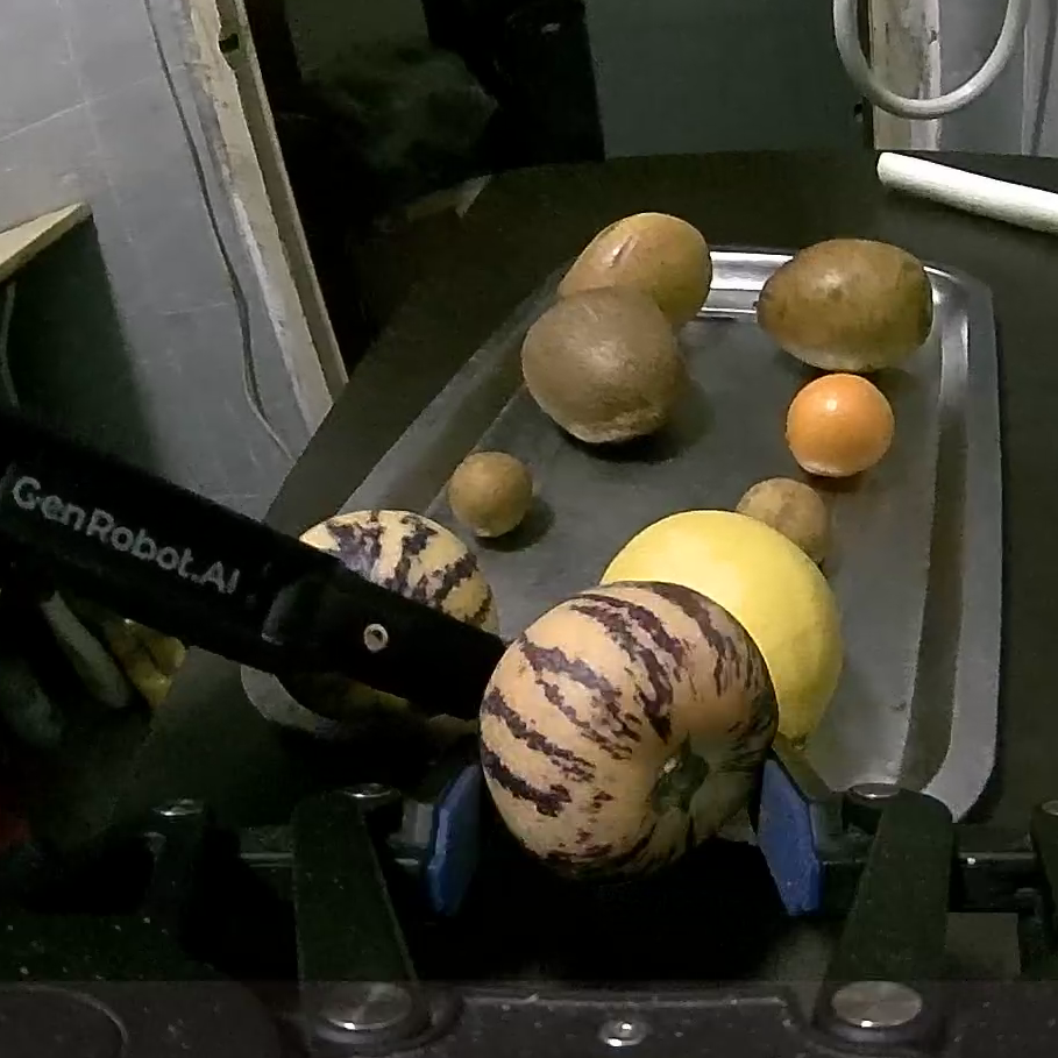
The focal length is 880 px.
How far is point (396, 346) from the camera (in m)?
0.404
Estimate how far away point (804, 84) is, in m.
1.063
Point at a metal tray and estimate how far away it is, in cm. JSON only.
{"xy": [914, 565], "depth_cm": 24.9}
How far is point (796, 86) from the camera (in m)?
1.066
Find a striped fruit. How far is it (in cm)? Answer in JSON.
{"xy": [629, 717], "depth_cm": 11.6}
